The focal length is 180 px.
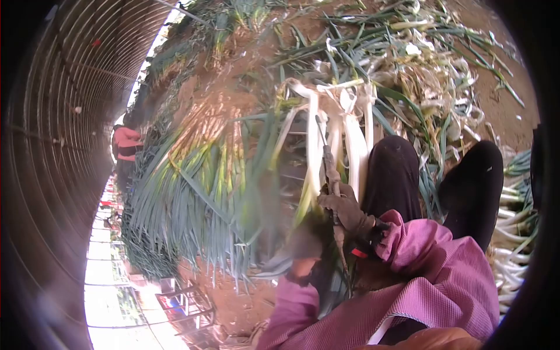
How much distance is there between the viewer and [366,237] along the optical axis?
0.298 meters

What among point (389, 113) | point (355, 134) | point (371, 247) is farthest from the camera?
point (389, 113)

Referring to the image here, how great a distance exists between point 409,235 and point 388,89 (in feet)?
1.634

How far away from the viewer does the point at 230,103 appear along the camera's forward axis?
86.4cm

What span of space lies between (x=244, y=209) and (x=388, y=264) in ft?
1.761

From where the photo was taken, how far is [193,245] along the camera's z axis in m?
0.807

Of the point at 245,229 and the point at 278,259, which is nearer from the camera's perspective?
the point at 278,259

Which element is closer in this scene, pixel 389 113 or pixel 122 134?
pixel 389 113

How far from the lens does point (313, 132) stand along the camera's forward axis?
46.9 cm

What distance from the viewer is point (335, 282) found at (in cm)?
34.4

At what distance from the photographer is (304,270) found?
14.35 inches

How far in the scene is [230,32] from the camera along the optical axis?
5.040ft

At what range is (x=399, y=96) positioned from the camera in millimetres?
464

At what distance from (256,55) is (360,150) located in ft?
4.692

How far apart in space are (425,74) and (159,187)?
127.9 cm

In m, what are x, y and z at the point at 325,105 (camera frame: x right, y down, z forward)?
(0.167, -0.207, 0.523)

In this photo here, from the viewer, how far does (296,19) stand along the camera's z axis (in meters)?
1.139

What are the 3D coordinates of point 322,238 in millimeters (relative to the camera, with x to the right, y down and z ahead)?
(121, 164, 400)

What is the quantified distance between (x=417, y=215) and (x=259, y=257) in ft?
1.843

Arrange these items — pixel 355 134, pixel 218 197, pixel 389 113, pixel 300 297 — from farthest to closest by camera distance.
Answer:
pixel 218 197
pixel 389 113
pixel 355 134
pixel 300 297

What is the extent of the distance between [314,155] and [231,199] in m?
0.407

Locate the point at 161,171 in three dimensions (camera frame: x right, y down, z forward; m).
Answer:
(-0.572, 0.006, 0.799)

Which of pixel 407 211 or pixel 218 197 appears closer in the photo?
pixel 407 211
